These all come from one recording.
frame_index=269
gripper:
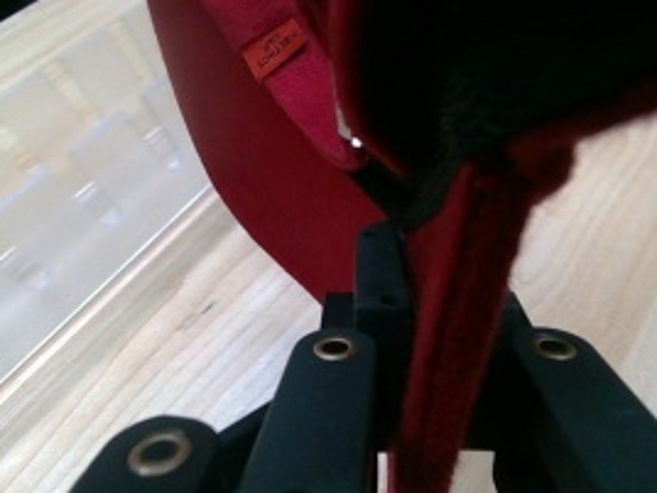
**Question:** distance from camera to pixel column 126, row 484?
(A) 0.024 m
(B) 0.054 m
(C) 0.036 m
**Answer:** B

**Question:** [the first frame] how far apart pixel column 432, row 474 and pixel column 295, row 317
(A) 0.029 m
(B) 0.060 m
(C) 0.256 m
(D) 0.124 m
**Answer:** C

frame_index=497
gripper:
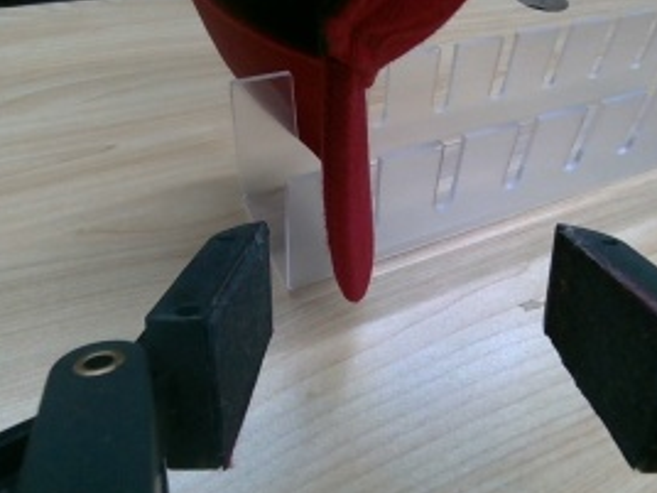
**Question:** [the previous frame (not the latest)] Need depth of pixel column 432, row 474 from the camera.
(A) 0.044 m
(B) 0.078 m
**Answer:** B

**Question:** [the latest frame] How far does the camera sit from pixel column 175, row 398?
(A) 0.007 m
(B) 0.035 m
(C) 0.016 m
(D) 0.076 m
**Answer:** D

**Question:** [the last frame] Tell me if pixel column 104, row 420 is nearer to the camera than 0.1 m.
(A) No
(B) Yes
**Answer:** B

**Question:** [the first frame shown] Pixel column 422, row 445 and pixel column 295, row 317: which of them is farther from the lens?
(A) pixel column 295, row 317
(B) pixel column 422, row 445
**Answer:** A

